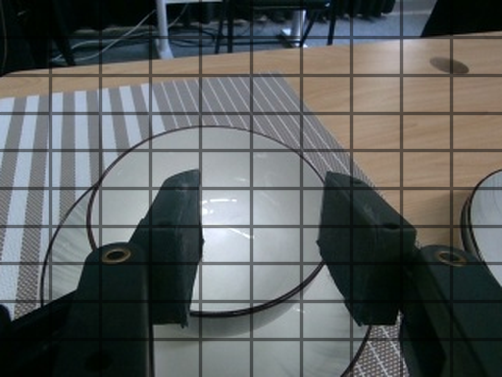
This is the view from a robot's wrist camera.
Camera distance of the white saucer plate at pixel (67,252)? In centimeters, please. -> 18.7
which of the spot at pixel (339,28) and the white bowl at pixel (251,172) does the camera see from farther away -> spot at pixel (339,28)
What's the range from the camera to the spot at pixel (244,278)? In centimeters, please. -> 20.4
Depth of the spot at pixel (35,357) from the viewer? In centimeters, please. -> 5.9
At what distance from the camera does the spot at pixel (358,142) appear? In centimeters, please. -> 32.8
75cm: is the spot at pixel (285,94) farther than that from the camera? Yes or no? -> No.
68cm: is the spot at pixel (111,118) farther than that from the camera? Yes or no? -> No.
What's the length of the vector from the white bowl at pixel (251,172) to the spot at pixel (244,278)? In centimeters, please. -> 6.4
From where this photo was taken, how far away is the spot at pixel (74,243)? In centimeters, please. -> 19.3
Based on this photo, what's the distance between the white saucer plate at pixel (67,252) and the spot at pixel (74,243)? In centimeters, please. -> 0.7
